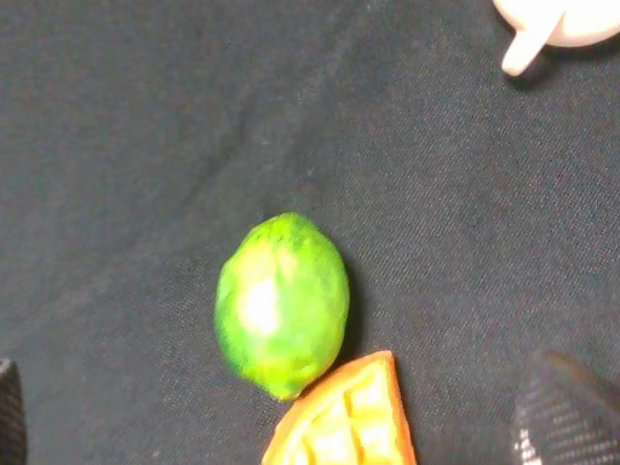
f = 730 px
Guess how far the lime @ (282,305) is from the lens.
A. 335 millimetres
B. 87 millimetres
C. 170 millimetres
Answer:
A.
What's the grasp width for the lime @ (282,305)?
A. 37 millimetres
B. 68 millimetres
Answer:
B.
